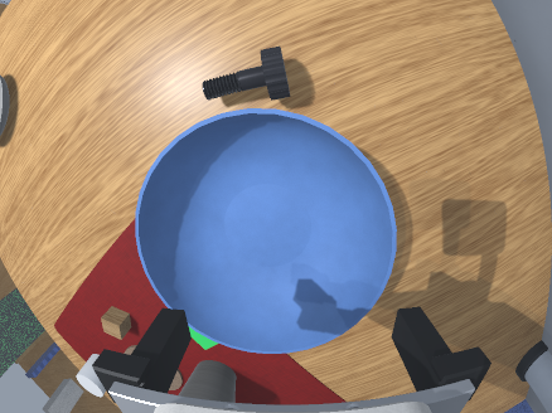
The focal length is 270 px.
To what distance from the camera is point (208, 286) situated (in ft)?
0.726

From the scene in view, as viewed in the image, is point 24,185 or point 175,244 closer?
point 175,244

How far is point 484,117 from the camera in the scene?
18.0cm

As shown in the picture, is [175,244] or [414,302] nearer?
[175,244]

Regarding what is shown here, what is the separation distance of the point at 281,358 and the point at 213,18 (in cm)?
34.2

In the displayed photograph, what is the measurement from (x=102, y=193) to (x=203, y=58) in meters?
0.161

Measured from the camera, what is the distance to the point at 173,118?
0.682 feet

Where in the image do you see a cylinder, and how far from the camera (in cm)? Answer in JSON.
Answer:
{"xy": [90, 378], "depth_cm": 26.2}

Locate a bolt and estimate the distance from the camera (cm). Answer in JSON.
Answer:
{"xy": [253, 78], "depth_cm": 17.0}

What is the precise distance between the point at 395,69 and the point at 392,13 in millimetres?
53

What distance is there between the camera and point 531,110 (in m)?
0.168

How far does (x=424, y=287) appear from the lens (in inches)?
9.02

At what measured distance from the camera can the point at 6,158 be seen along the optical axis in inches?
9.24

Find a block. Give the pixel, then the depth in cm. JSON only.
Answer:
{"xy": [116, 322], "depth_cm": 24.8}

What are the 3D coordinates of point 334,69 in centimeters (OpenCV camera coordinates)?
(4.4, -10.7, 18.7)

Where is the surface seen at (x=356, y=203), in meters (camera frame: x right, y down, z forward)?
(0.058, -0.003, 0.189)

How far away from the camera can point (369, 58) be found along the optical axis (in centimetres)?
18.1

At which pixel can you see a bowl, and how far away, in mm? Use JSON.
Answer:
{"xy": [266, 231], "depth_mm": 221}

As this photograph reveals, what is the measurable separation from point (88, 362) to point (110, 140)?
32.8 centimetres

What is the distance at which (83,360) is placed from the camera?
323mm
